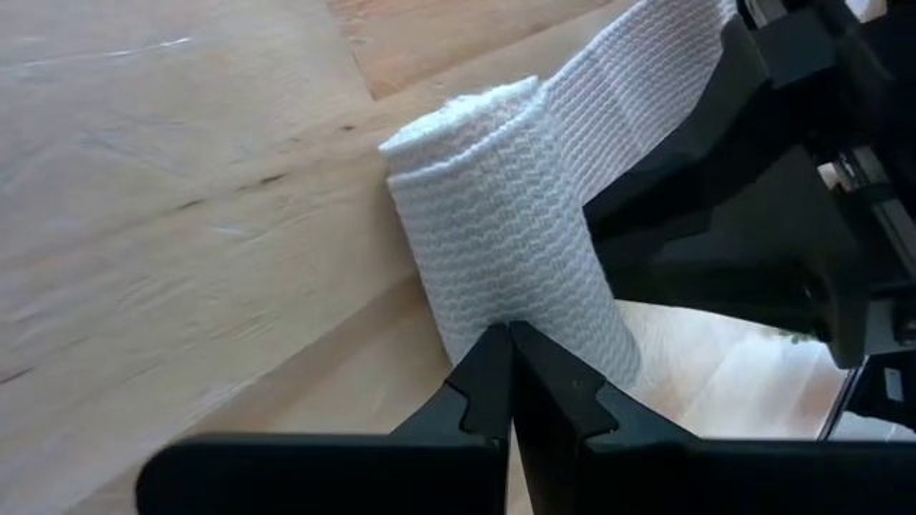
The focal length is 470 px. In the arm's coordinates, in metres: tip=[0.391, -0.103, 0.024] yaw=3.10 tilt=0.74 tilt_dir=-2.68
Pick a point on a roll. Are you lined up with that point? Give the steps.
Roll: at (500, 245)
Going straight down, the gripper lands at: (437, 328)
Gap right in the image ≈ -0.004 m
Gap up in the image ≈ 0.023 m
Image right, in the arm's axes = (cos(yaw), sin(yaw)) = (cos(3.10), sin(3.10)) = (-0.999, 0.042)
Image up, in the arm's axes = (-sin(yaw), cos(yaw)) = (-0.042, -0.999)
Move = gap right × image right + gap up × image up = -0.004 × (-0.999, 0.042) + 0.023 × (-0.042, -0.999) = (0.003, -0.023) m
Target = tip + move = (0.391, -0.103) + (0.003, -0.023) = (0.394, -0.126) m
Length of the move = √(0.003² + (-0.023)²) = 0.023 m
Lined up (within 0.02 m)? 0.023 ≥ 0.02, so no
